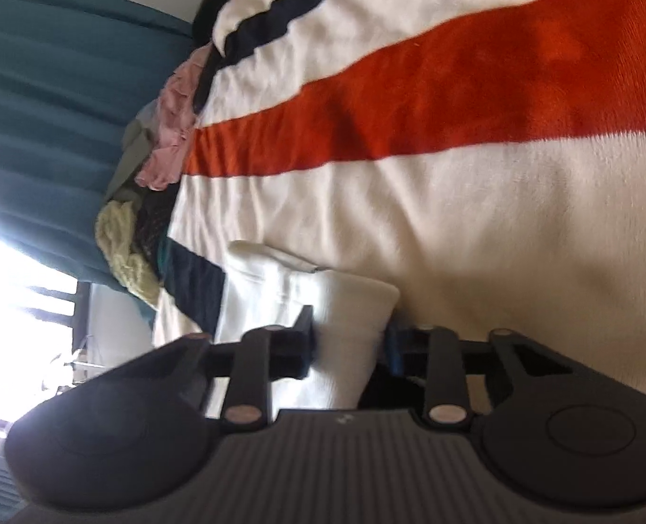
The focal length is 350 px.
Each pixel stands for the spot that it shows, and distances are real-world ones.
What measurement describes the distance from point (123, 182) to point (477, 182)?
1.511 meters

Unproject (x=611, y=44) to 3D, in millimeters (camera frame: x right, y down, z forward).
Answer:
(107, -80, 78)

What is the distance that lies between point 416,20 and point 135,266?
1.334 m

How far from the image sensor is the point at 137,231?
1242mm

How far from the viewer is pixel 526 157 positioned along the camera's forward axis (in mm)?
115

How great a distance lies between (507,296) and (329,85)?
21.6cm

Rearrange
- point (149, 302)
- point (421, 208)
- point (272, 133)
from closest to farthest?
point (421, 208)
point (272, 133)
point (149, 302)

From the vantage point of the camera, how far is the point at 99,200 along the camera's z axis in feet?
4.599

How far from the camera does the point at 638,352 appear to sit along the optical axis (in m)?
0.071

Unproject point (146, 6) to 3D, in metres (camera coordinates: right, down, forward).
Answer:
(-1.000, -1.347, 1.345)

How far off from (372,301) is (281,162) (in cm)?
21.9

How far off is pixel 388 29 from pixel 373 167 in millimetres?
107

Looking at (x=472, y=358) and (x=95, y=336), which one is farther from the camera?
(x=95, y=336)

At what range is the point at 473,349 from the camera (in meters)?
0.087

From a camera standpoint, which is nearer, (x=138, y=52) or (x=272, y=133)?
(x=272, y=133)

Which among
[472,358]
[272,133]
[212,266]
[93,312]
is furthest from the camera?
[93,312]

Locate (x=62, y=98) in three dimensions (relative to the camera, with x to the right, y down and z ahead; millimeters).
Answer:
(-1311, -758, 1233)

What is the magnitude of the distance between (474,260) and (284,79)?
30.6 cm

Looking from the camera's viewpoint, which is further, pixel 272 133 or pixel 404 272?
pixel 272 133

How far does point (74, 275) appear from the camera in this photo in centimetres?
135.9

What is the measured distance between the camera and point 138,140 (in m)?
1.251

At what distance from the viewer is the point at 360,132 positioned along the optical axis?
0.212 meters

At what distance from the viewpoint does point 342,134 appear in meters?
0.229
